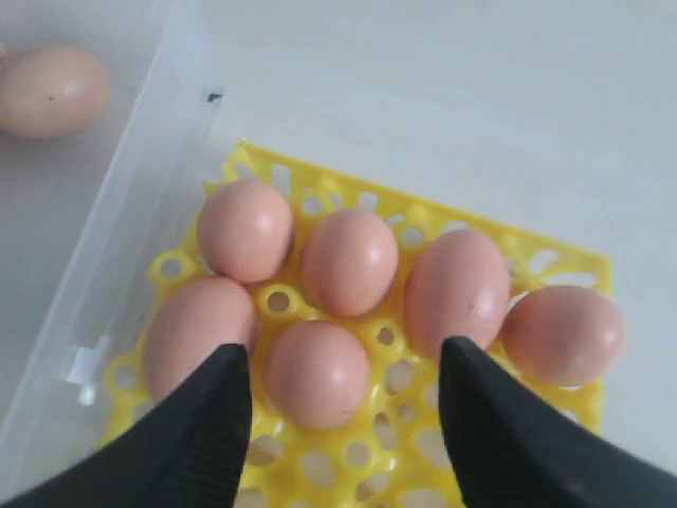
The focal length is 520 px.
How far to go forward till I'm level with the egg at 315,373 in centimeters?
6.0
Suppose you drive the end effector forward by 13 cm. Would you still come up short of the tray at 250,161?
yes
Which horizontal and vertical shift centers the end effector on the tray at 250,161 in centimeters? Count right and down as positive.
(-4.4, -1.6)
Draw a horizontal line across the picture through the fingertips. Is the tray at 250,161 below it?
no
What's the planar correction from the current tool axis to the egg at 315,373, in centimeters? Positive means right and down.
(-0.9, 4.0)
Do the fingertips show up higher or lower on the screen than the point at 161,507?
higher
